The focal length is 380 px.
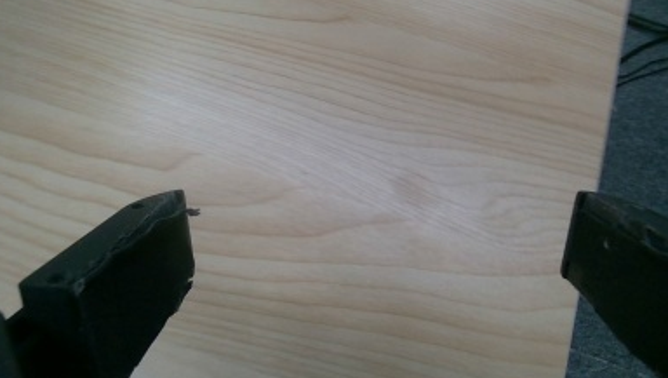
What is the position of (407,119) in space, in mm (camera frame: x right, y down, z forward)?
(38, -36, 192)

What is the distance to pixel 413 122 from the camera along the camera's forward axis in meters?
0.191

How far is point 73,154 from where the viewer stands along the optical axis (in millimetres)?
186

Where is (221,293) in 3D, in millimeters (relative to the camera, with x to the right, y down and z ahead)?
(-51, 48, 176)

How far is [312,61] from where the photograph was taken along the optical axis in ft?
0.644

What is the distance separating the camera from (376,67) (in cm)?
19.6

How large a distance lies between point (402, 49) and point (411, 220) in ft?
0.297

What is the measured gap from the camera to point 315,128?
7.48 inches

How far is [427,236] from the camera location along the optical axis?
7.14 inches

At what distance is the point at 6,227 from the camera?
0.180 meters

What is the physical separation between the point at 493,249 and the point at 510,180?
3.6 centimetres

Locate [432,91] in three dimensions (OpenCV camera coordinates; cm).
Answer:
(5.1, -5.1, 19.4)

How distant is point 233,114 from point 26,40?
0.375 ft

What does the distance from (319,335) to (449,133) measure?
117mm

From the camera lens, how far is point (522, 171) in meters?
0.187

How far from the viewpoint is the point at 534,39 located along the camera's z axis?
20.0 cm

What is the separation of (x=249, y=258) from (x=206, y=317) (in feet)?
0.105

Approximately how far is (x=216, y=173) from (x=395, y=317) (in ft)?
0.358
